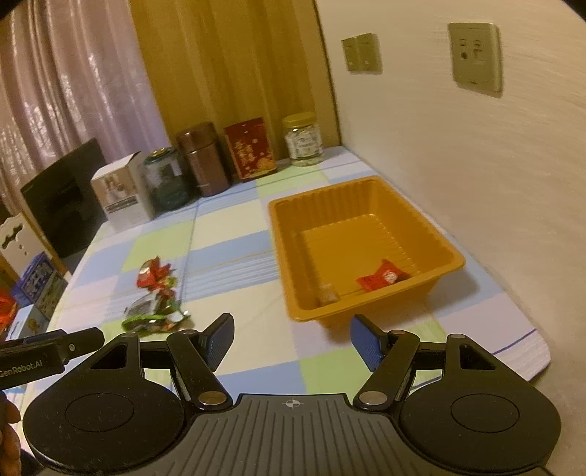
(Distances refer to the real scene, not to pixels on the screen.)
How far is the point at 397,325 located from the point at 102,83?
1820 millimetres

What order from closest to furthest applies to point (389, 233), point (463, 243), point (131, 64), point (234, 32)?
point (463, 243) < point (389, 233) < point (234, 32) < point (131, 64)

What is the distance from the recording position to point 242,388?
0.288 m

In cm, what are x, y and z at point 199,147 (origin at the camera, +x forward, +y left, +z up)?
(64.6, 23.7, 27.6)

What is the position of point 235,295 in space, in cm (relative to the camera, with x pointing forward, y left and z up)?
(41.2, 8.6, -6.4)

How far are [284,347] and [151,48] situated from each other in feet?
2.620

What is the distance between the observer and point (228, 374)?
0.306m

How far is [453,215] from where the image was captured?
1.260 feet

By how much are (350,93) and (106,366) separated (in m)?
0.738

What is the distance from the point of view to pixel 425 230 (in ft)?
1.120

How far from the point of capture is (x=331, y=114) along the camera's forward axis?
753 millimetres

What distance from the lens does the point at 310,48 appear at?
61.7cm

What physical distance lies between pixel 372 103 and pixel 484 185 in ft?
1.129

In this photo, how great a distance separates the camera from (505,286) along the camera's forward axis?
0.954 feet

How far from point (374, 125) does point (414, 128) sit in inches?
6.51

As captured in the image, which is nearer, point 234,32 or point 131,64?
point 234,32

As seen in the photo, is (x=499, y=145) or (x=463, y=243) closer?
(x=499, y=145)

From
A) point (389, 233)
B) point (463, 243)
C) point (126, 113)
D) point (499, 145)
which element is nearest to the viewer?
point (499, 145)

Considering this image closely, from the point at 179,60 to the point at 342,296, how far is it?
72.3 centimetres

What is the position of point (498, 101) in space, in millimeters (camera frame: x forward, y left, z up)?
(209, -237, 174)

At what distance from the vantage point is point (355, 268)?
39.8 centimetres

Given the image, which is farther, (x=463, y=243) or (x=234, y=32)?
(x=234, y=32)

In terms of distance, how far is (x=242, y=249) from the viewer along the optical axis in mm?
501
